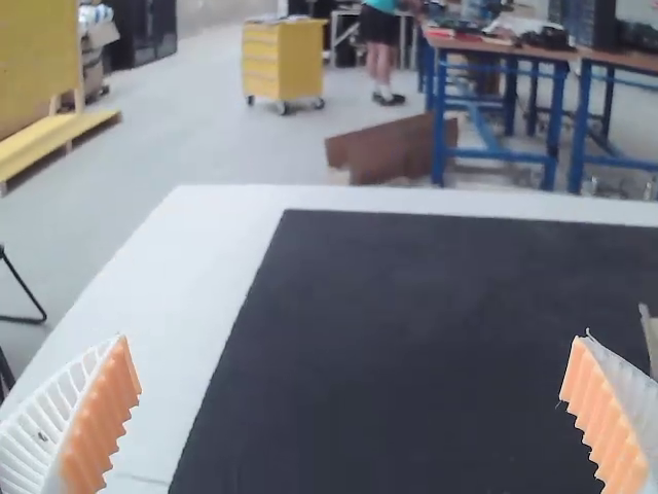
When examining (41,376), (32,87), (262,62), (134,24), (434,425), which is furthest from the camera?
(134,24)

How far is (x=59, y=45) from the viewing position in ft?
14.541

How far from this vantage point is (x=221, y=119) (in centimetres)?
483.3

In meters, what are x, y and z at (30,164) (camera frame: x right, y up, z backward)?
(-2.431, 0.698, -3.542)

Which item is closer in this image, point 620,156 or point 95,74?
point 620,156

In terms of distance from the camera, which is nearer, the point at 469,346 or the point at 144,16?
the point at 469,346

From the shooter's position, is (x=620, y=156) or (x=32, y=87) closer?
(x=620, y=156)

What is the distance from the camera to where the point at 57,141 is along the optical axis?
3.888 metres

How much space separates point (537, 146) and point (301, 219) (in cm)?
361.1

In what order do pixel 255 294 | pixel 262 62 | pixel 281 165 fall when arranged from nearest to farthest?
pixel 255 294 < pixel 281 165 < pixel 262 62

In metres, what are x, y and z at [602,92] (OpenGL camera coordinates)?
(2.827, 1.879, -5.640)

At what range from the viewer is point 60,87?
4610 mm

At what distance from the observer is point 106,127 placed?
15.461 ft

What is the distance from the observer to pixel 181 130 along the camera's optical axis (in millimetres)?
4508

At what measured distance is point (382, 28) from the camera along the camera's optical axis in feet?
16.924

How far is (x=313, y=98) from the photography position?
5606mm

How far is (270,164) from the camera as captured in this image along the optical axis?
3738 mm

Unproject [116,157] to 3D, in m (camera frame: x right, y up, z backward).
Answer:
(-1.787, 0.746, -3.876)

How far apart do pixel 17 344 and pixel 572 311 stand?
2.019 meters

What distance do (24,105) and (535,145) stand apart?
4.433m

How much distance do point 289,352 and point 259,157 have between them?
11.110 feet

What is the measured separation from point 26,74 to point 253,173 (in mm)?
2615

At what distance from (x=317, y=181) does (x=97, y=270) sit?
1538 mm
